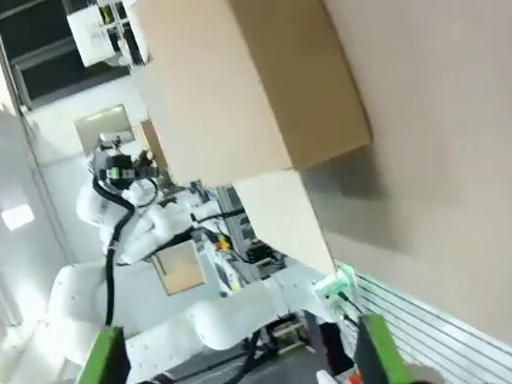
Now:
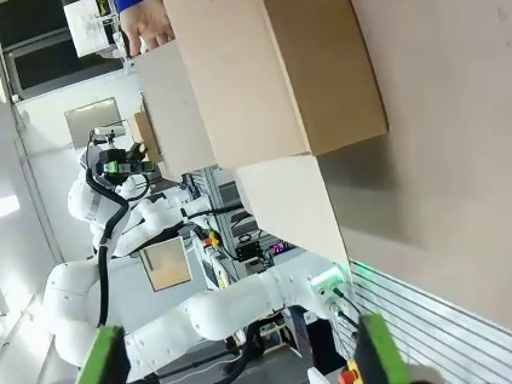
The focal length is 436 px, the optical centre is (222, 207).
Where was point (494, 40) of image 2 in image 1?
[468, 45]
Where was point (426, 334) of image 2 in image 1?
[431, 338]
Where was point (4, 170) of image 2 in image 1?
[15, 181]
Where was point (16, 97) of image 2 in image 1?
[25, 108]
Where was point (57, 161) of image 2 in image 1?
[68, 170]
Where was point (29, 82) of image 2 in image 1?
[37, 93]
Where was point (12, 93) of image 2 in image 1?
[21, 105]
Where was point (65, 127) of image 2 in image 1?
[75, 136]
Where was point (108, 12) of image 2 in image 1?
[112, 20]
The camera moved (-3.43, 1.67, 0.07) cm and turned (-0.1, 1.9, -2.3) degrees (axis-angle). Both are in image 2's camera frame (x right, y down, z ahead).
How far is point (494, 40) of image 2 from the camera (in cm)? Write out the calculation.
In image 1: (468, 45)
Lens distortion: too large to triangulate
Depth by eye ≈ 27.3 cm
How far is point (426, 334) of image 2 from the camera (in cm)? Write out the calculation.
In image 1: (431, 338)
Lens distortion: too large to triangulate
Depth by eye ≈ 75.3 cm
